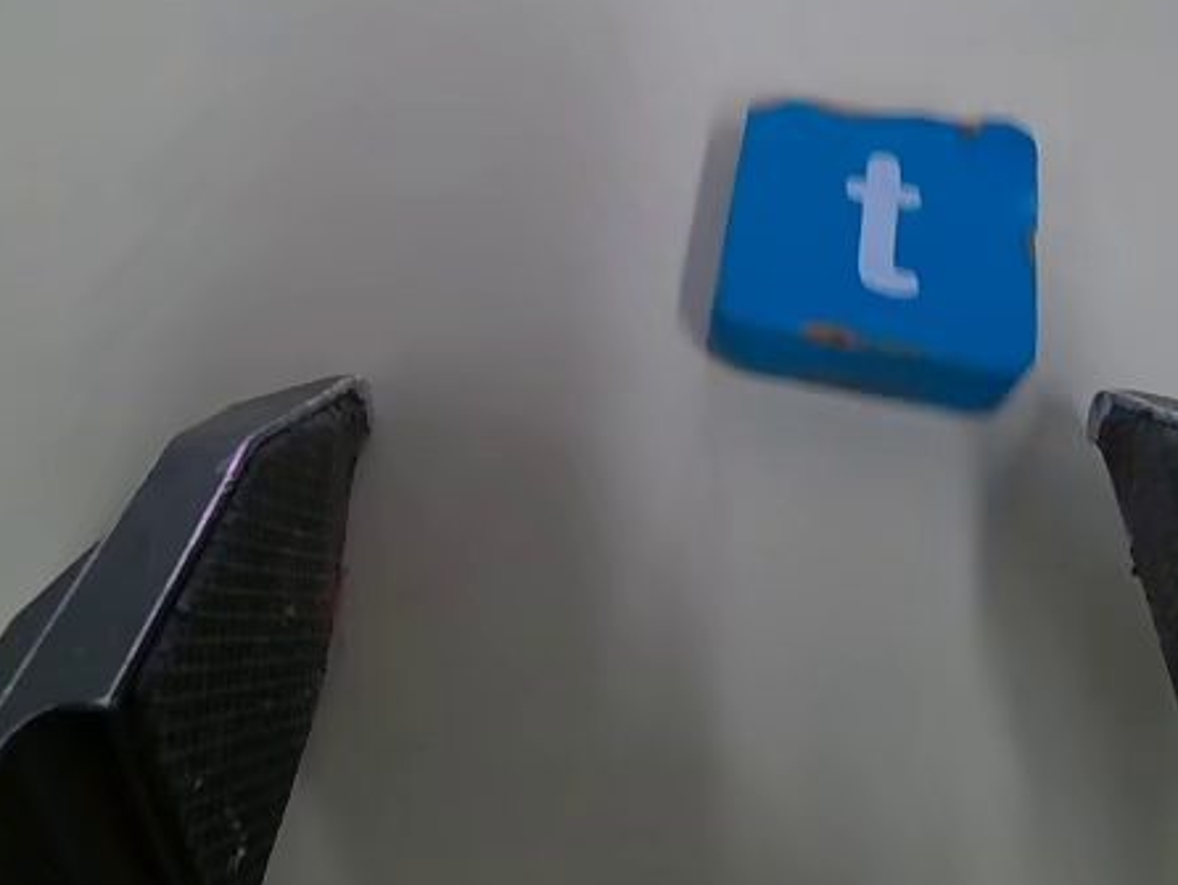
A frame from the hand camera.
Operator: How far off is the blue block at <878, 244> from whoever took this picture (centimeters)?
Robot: 10cm
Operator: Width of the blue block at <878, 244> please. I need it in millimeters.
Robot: 30mm
